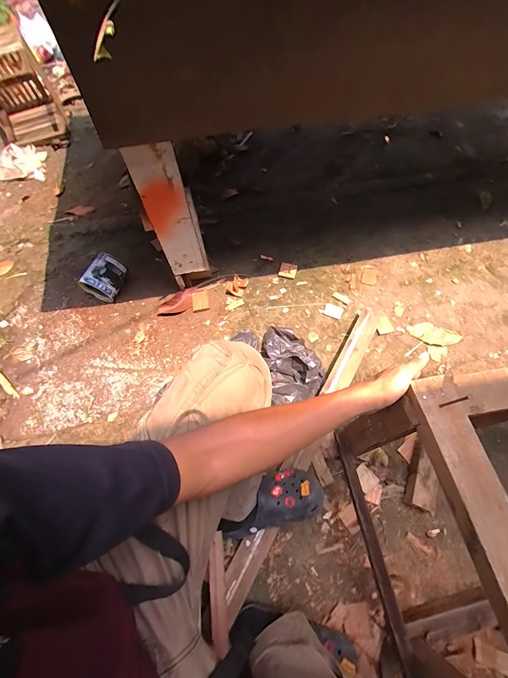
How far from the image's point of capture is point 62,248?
1115 millimetres

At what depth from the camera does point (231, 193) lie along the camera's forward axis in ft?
3.889

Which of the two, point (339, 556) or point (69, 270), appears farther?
point (69, 270)

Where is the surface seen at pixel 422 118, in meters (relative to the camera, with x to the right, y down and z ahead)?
(0.827, -1.083, 1.424)

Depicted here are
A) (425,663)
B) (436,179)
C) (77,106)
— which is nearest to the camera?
(425,663)

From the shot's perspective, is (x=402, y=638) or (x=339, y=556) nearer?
(x=402, y=638)

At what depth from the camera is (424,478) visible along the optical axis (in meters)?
0.712

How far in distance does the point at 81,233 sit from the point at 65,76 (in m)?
1.361

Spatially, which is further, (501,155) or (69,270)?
(501,155)

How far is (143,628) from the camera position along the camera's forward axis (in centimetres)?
34.1

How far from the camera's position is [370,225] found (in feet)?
3.682

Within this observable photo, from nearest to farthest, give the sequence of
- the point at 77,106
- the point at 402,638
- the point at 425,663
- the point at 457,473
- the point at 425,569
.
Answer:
the point at 457,473, the point at 425,663, the point at 402,638, the point at 425,569, the point at 77,106

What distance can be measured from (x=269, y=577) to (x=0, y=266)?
1.315 m

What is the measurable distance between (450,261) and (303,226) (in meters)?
0.557

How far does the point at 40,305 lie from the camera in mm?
1014

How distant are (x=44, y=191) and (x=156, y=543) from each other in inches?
59.10

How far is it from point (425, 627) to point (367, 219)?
1.183 m

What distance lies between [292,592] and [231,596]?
0.143 m

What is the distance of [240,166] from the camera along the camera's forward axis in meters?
1.261

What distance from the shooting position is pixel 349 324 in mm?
951

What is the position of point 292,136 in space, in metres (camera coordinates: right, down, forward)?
(0.183, -0.953, 1.367)

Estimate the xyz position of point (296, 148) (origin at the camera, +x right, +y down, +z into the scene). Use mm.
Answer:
(196, -876, 1333)

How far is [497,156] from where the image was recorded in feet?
4.328
